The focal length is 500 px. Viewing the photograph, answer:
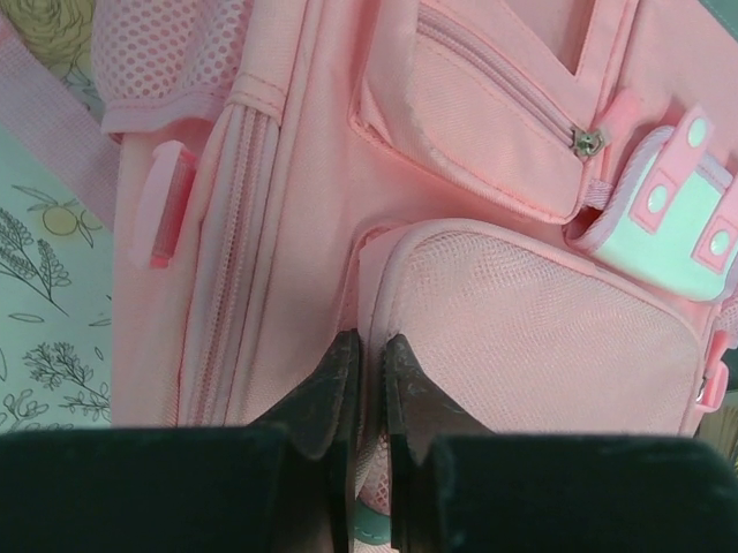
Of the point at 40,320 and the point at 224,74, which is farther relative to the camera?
the point at 40,320

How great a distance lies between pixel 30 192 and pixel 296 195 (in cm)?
12.1

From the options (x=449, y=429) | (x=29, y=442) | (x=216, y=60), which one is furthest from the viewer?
(x=216, y=60)

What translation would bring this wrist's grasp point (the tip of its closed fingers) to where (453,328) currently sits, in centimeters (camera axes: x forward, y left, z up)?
(0.1, -2.4, 0.4)

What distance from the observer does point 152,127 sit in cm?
13.5

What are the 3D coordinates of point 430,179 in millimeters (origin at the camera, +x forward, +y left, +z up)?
(154, -19, 30)

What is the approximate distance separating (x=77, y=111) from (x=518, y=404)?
19.4 cm

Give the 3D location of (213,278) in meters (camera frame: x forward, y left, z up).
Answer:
(0.125, 0.039, 0.000)

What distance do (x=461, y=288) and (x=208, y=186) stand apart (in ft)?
0.248

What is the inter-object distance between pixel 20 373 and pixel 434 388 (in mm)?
173

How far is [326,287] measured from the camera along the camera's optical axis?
5.46 inches

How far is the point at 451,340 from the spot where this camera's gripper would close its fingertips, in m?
0.024

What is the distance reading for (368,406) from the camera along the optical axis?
12.8 cm

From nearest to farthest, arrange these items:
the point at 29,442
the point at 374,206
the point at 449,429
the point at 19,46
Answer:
the point at 29,442, the point at 449,429, the point at 374,206, the point at 19,46

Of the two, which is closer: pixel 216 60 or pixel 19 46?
pixel 216 60

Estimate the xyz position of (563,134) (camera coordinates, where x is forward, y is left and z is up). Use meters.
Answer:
(0.169, -0.067, 0.049)

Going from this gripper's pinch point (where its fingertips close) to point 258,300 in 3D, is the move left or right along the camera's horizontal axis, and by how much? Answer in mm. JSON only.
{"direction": "left", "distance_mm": 30}

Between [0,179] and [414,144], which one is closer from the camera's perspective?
[414,144]

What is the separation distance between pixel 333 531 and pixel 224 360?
7.7 centimetres

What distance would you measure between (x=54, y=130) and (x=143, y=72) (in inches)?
2.93

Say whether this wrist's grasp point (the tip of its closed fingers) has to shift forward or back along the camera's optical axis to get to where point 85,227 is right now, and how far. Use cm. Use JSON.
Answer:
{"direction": "forward", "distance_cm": 4.6}

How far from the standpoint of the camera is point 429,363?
15.1 centimetres

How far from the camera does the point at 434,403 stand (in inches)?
3.50

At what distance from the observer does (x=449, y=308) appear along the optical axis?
14.6 centimetres

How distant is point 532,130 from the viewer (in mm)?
162

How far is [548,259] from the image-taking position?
0.537 feet

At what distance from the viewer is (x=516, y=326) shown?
161 mm
